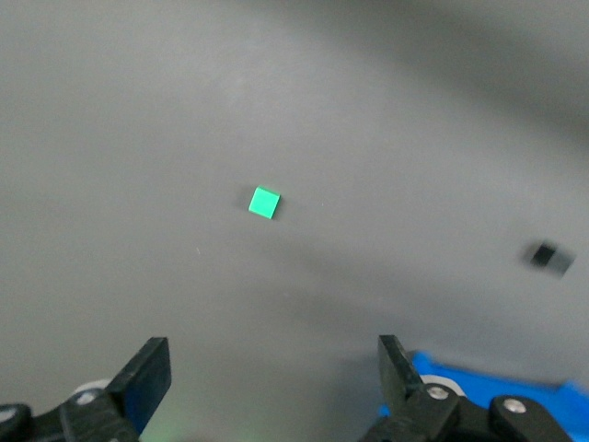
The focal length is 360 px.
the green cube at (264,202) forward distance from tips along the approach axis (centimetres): 38.6
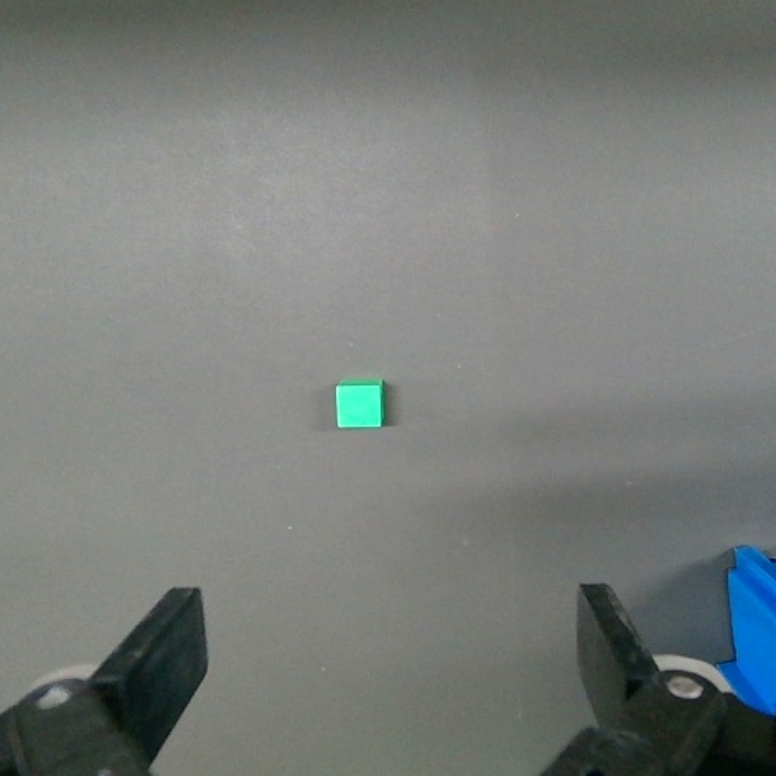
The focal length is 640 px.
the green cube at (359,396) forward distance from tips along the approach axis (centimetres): 38.3
